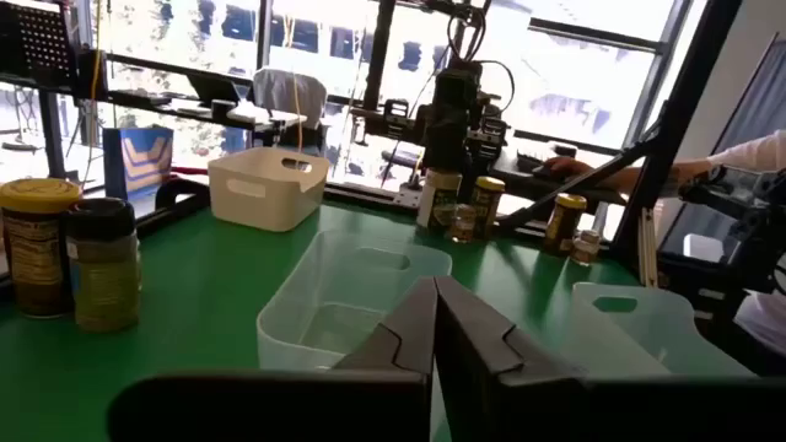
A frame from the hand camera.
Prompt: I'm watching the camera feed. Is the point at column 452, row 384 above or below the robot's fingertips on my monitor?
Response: Below.

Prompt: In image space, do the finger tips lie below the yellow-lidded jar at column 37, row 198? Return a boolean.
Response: True.

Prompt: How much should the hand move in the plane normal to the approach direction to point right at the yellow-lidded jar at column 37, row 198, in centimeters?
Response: Left by 28.3 centimeters; down by 2.7 centimeters.

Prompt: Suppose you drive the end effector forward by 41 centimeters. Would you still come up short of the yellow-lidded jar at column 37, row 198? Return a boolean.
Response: False

